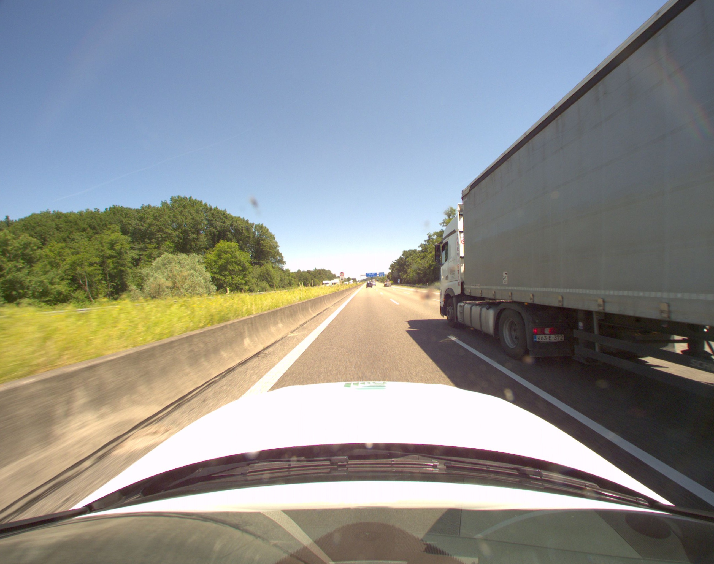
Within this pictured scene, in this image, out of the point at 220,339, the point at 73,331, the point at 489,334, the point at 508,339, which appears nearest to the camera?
the point at 73,331

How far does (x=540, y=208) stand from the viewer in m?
4.27

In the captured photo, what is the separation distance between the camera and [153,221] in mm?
65186

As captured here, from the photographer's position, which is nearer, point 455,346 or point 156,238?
point 455,346

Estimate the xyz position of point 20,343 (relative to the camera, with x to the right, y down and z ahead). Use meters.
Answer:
(-4.06, 0.74, 3.17)

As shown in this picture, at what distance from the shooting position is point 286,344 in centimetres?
698

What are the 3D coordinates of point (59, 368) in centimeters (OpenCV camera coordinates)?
(-277, 80, 244)

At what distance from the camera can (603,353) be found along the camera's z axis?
3586mm

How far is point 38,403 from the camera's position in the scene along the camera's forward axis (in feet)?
7.00

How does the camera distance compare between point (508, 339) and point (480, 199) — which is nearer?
point (508, 339)

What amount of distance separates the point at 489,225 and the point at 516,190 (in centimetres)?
107

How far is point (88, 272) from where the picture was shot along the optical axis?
1782 inches

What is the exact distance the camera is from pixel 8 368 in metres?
2.48

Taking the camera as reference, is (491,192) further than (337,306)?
No

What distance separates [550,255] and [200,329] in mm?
6047

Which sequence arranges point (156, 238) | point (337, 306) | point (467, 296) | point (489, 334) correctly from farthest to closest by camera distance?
point (156, 238) → point (337, 306) → point (467, 296) → point (489, 334)

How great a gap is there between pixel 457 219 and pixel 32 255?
4394cm

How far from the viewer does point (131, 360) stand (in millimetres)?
2972

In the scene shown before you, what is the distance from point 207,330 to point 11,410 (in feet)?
8.07

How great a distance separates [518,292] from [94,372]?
5.98m

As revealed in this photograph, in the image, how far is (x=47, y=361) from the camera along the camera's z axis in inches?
96.8

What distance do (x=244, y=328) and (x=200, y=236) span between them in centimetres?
7961

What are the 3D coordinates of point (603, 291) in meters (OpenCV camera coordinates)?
(2.87, 0.13, 3.18)
